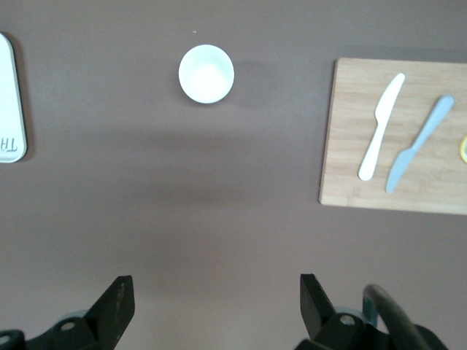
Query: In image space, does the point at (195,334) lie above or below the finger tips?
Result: In the image, the point at (195,334) is below the finger tips.
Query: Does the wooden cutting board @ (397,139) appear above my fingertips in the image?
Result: Yes.
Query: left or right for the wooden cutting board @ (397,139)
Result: I'd say right.
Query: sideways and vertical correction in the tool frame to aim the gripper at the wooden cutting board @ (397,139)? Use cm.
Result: Shift 27.6 cm right and 8.5 cm up.
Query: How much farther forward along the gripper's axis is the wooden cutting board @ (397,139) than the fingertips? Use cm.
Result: Still 29.9 cm.
